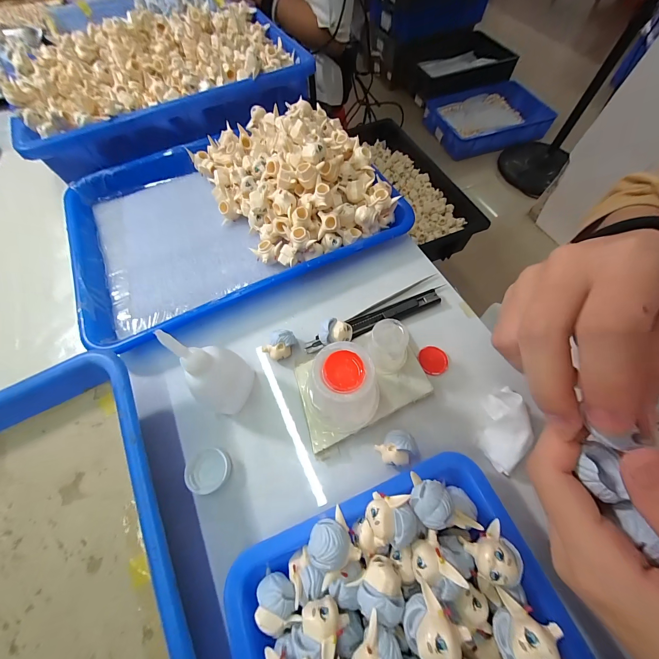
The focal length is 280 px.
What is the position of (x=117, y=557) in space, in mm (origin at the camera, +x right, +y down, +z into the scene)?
(-135, 145, 177)

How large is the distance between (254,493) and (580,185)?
1550mm

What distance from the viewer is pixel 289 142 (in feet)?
0.975

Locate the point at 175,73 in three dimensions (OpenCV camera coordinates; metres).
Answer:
(-0.204, -0.339, 0.370)

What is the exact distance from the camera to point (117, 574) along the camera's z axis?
174 millimetres

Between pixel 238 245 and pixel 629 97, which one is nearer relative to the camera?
pixel 238 245

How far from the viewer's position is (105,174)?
330 mm

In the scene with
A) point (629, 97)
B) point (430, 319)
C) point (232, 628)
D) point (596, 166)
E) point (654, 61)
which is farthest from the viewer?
point (596, 166)

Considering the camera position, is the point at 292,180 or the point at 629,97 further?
the point at 629,97

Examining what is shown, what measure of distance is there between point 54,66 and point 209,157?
24.1cm

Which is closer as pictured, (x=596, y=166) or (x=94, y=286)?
(x=94, y=286)

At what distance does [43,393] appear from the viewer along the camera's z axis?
0.658ft

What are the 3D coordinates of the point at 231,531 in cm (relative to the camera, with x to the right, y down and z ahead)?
(-6.7, 13.9, 19.1)

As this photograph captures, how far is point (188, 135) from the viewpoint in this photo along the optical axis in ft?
1.229

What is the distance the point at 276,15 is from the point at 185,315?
86.2cm

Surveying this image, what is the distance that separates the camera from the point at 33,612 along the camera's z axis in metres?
0.168

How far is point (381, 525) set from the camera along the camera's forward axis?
15.5 centimetres

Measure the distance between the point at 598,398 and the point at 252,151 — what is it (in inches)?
14.64

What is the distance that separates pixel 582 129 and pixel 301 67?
5.399 ft

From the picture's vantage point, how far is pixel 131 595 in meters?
0.169

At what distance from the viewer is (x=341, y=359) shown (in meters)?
0.177

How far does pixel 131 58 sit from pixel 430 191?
591mm

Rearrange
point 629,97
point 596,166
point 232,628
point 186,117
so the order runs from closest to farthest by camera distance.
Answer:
point 232,628
point 186,117
point 629,97
point 596,166
